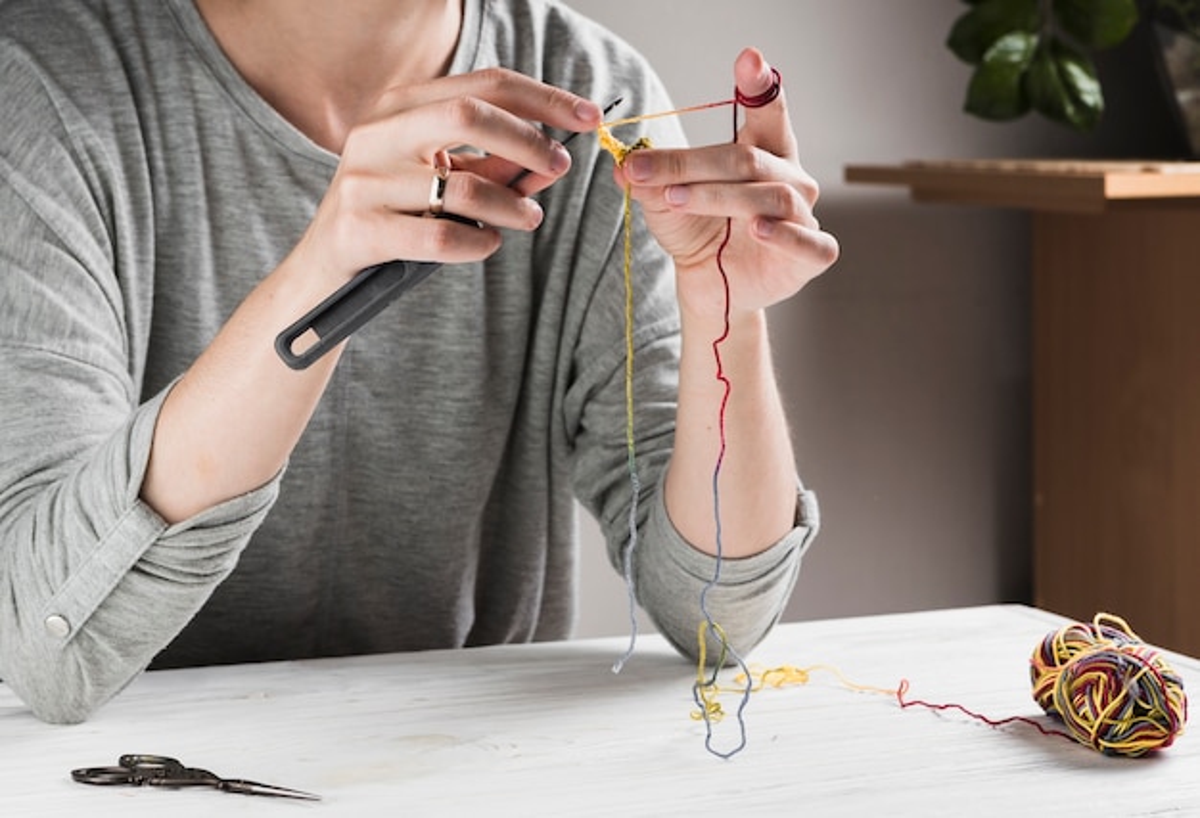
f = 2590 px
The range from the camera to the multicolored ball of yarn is 1.28 metres.
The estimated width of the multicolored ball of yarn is 0.08 metres.
